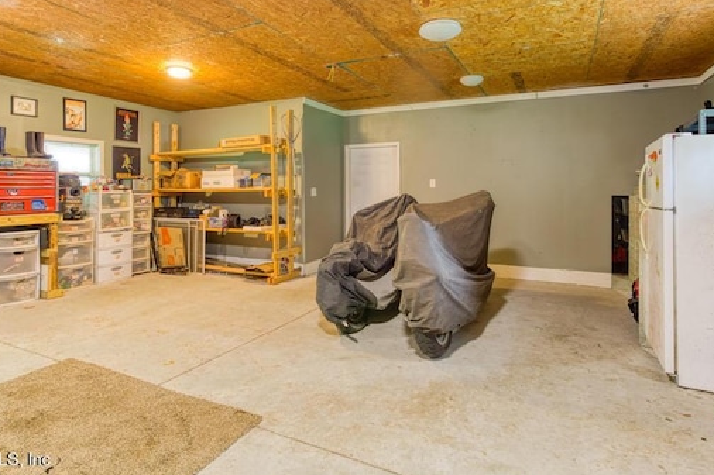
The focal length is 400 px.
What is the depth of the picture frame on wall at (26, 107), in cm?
485.2
